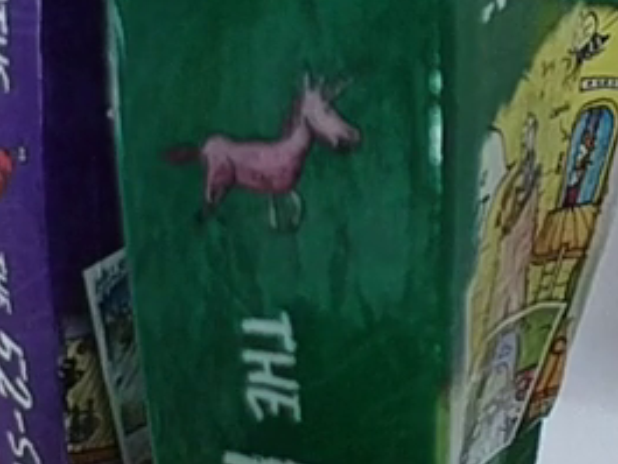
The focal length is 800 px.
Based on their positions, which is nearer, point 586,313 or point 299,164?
point 299,164

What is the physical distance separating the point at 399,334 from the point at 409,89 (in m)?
0.02

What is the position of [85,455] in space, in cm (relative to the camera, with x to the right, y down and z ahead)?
(-2.9, 3.0, 10.0)

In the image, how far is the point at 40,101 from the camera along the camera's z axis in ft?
0.25

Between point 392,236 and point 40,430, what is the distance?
6.5 cm

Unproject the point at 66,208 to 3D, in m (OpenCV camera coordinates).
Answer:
(-0.026, -0.002, 0.084)

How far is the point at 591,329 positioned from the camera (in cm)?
44.8

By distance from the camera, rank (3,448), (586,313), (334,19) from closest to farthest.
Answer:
(334,19) < (3,448) < (586,313)

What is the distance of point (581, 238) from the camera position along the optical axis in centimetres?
15.5

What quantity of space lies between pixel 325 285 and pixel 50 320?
0.143 ft

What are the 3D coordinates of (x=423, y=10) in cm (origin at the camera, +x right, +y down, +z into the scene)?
(0.7, -1.4, 5.0)

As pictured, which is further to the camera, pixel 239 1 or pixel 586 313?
pixel 586 313

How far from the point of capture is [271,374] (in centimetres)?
6.3

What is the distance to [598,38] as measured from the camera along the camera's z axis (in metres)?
0.13

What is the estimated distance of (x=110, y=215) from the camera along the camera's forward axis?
86 mm

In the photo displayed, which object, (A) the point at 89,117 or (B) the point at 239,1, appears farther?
(A) the point at 89,117

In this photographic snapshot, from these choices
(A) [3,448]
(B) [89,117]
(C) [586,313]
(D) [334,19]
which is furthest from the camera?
(C) [586,313]

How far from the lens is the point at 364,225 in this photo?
0.06 meters

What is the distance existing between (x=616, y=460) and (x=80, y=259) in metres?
0.47

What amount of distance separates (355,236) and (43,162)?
3.9 centimetres

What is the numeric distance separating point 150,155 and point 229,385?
0.065 feet

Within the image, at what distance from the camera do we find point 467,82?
2.09 inches

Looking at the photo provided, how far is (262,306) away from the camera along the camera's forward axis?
0.06m
